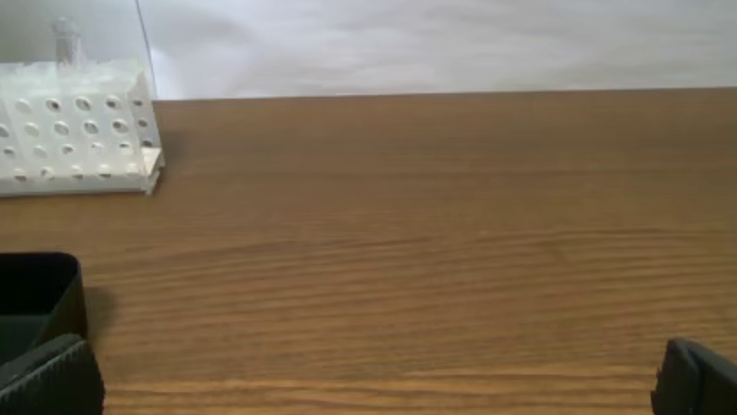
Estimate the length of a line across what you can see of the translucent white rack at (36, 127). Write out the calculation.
Physical span: about 10.4 cm
Opposite edges: (19, 64), (24, 194)
Span in pixels = sqrt((24 - 19)^2 + (194 - 64)^2) = 130 px
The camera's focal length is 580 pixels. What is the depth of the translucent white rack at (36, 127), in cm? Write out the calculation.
Depth = focal length * physical span / span in pixels = 580 * 10.4 / 130 = 46.4 cm
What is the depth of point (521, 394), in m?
0.298
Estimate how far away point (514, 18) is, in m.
0.593
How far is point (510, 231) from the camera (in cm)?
41.9
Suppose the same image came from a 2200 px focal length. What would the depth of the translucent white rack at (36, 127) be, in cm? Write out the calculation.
Depth = focal length * physical span / span in pixels = 2200 * 10.4 / 130 = 176.0 cm
